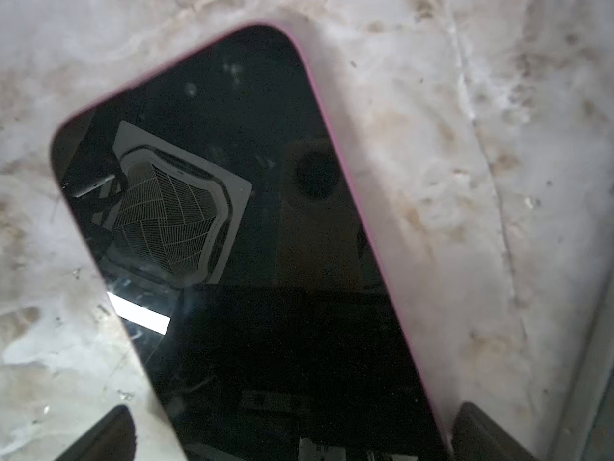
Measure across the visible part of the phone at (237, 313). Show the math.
True size: about 6.9 cm
Edge pixels: (138, 355), (374, 257)
Size in the image = sqrt((374 - 138)^2 + (355 - 257)^2) = 256 px
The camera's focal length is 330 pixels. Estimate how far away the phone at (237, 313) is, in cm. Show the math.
Distance = focal length * true size / size in the image = 330 * 6.9 / 256 = 8.9 cm
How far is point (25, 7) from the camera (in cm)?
9.1
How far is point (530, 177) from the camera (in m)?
0.087
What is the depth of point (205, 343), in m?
0.090
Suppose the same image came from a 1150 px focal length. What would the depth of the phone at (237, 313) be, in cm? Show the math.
Distance = focal length * true size / size in the image = 1150 * 6.9 / 256 = 31.0 cm
